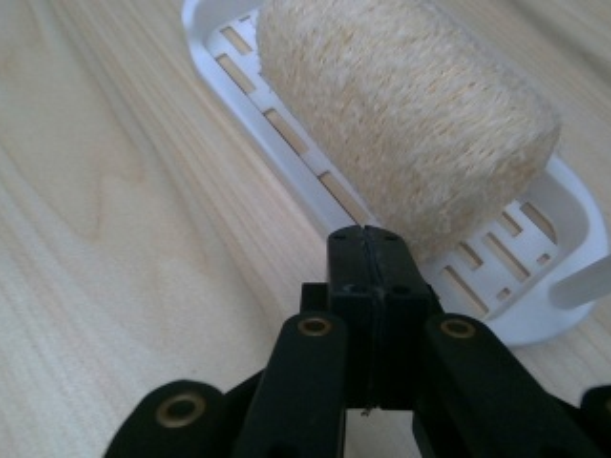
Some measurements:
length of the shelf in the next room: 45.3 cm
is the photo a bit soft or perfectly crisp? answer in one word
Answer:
soft
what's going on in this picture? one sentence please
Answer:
a black gripper is reaching toward a white slotted tray with a rough beige loofah-like sponge in it, on a light wood-look surface.
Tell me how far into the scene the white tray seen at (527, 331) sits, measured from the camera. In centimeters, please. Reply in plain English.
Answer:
It's roughly 10.3 centimetres from the lens.
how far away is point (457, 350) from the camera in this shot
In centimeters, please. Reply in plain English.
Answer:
It's roughly 6.4 centimetres from the lens.
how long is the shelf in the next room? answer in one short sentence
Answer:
the shelf in the next room is 45.3 cm long.
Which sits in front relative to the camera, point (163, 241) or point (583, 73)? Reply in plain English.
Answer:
Point (163, 241) sits closer.
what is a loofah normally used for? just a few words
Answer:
scrubbing skin or dishes
